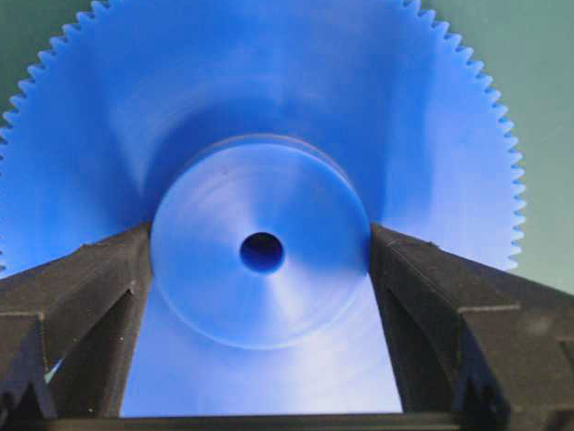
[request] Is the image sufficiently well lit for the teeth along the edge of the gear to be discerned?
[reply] Yes, the lighting is adequate for the individual teeth to be seen.
[request] How far is the point at column 255, row 292 from me, looking through this camera? Answer in cm. A rough figure will do. Answer in JSON.
[reply] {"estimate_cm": 16}
[request] How far apart, point to point, are the point at column 385, row 35 and the point at column 186, row 27? Answer in cm. A rough figure will do. Answer in JSON.
[reply] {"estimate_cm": 5}
[request] Less than 10 centimetres from the camera: is that where the point at column 10, row 270 is? Answer in JSON.
[reply] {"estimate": false}
[request] Between the big bright-blue toothed plastic gear at pixel column 261, row 180 and the point at column 460, row 182, what's the distance? Answer in cm. A rough figure will do. Answer in JSON.
[reply] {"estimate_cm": 6}
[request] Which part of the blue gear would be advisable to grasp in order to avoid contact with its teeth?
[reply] The raised central hub
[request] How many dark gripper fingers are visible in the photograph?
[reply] Two dark gripper fingers are visible.
